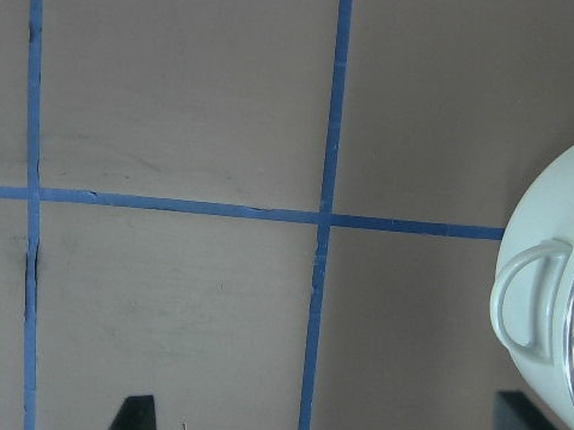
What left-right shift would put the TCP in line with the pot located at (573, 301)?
0.150 m right
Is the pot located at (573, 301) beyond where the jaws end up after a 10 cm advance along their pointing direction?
Yes
